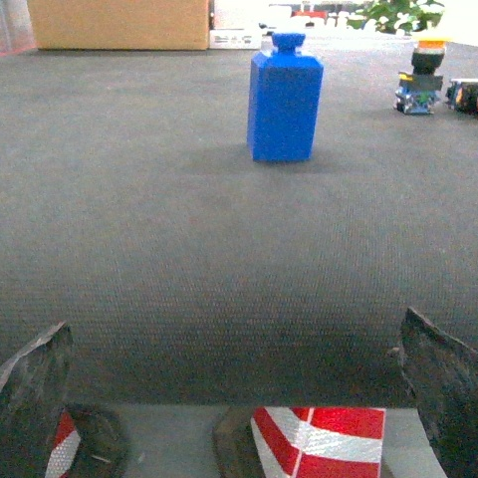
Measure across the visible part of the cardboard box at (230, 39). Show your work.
Actual size ≈ 13.5 cm
Edge pixels: (210, 39), (261, 39)
Size in the image = 261 − 210 = 51 px
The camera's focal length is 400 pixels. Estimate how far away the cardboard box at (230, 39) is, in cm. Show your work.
Depth = focal length × actual size / size in the image = 400 × 13.5 / 51 = 105.9 cm
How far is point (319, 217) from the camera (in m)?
0.239
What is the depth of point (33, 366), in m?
0.082
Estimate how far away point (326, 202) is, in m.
0.256
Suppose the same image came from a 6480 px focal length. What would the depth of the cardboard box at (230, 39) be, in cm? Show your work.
Depth = focal length × actual size / size in the image = 6480 × 13.5 / 51 = 1715.3 cm
